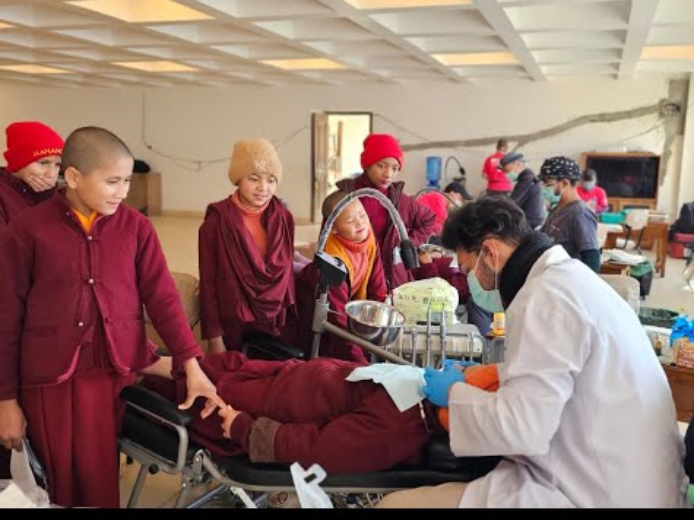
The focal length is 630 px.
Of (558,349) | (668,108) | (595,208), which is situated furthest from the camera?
(668,108)

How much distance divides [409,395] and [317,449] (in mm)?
267

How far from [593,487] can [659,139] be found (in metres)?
10.1

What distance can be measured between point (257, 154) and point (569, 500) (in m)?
1.78

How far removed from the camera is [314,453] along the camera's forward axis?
1.61 meters

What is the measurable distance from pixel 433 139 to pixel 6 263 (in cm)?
1004

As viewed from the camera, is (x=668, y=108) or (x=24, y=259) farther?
(x=668, y=108)

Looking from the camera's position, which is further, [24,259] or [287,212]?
[287,212]

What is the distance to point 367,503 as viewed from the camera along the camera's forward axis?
6.80 ft

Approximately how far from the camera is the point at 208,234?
2.54 metres

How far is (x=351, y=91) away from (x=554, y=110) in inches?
144

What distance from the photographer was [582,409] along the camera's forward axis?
1.32m

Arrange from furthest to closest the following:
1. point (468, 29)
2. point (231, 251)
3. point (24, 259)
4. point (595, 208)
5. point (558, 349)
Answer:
point (595, 208) → point (468, 29) → point (231, 251) → point (24, 259) → point (558, 349)

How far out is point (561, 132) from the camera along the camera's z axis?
34.4 ft

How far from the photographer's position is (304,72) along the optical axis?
10072 millimetres

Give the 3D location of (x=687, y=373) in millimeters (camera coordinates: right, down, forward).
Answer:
(1452, 484, 2629)

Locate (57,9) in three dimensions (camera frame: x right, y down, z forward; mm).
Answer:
(-2871, -2496, 6430)

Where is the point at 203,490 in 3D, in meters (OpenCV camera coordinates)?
(-0.55, 0.89, 2.52)

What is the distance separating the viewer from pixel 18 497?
5.01ft

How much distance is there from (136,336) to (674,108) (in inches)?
402

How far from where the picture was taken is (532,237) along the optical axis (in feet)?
5.13

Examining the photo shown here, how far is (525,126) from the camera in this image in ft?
35.0
